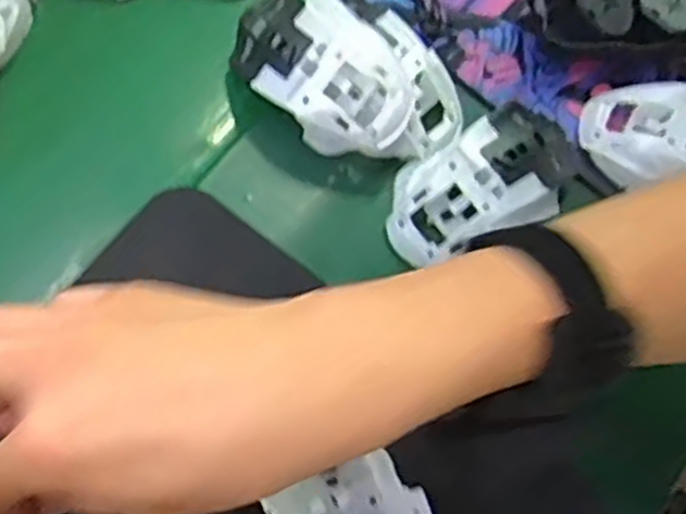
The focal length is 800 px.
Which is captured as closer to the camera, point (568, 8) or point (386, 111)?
point (386, 111)

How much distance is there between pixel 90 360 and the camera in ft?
0.829

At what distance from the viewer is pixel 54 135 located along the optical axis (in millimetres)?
446

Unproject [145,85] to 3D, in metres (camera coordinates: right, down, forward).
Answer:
(-0.119, -0.104, 0.474)

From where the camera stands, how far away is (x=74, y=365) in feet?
0.826

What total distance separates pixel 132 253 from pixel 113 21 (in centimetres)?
15.9

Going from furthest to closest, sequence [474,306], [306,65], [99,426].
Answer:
[306,65]
[474,306]
[99,426]

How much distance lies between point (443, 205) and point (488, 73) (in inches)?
4.04

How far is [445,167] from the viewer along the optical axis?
0.444m

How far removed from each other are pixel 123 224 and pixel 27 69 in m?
0.117

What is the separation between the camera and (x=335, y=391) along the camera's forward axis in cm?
25.9

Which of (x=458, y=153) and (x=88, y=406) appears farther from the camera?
(x=458, y=153)

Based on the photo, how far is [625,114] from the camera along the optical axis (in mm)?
494

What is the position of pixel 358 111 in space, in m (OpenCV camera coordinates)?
(0.007, -0.079, 0.444)

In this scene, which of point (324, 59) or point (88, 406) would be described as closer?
point (88, 406)

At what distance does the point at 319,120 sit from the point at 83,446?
0.789ft

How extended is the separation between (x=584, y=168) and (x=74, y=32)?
1.028 ft

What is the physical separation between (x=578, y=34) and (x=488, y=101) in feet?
0.220

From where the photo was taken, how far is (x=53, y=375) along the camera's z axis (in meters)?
0.250

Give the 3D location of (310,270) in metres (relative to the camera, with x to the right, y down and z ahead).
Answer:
(-0.018, 0.007, 0.434)

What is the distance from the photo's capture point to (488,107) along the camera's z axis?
19.50 inches

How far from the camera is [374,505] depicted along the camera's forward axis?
1.280ft

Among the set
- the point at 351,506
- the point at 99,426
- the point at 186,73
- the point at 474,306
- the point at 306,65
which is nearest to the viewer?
the point at 99,426
